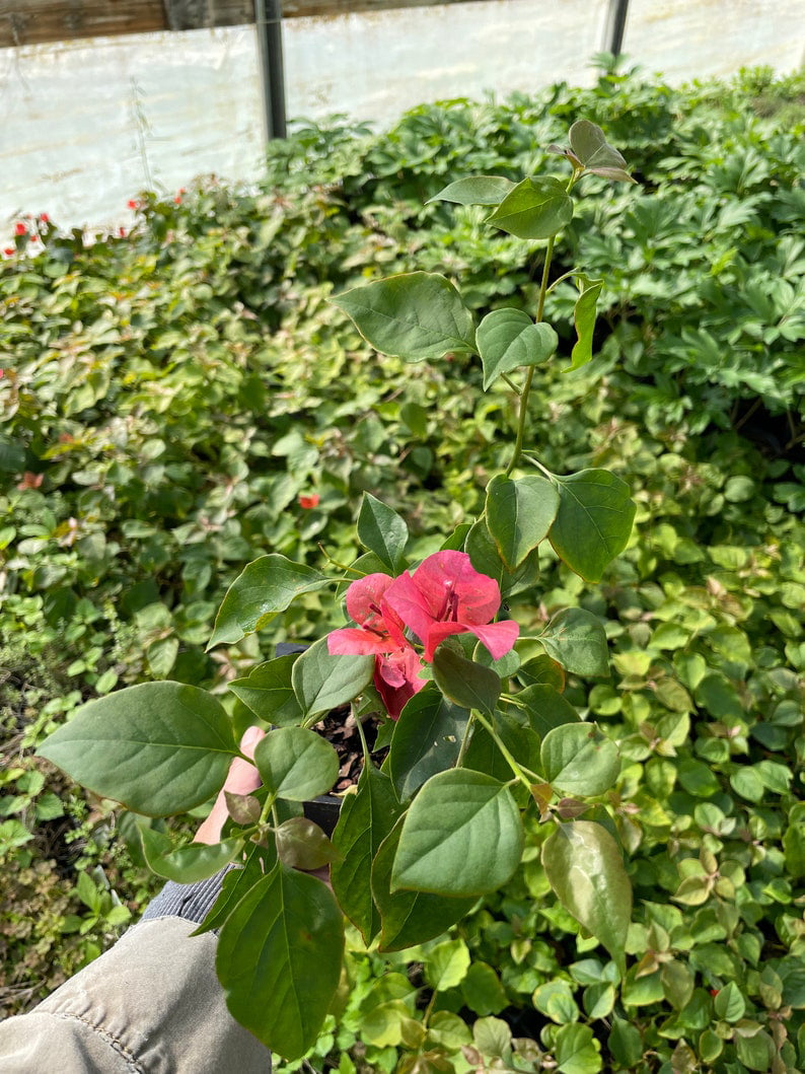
Measured along its longest side, the pink bougainvillea flower seen at (x=379, y=642) is about 4.9 centimeters.
The gray knit cuff seen at (x=186, y=899) sits 47.4 centimeters from the camera.
Judging from the image, the bougainvillea plant seen at (x=400, y=679) is about 33.1 centimeters long.
To fit around the green leaf seen at (x=148, y=746), the fingers should spread 4.2 centimeters.
Seen from the camera, the bougainvillea plant seen at (x=400, y=679) lies at a depth of 36.4 centimeters.
Taking its longest dimension, the green leaf seen at (x=148, y=746) measures about 6.3 centimeters.
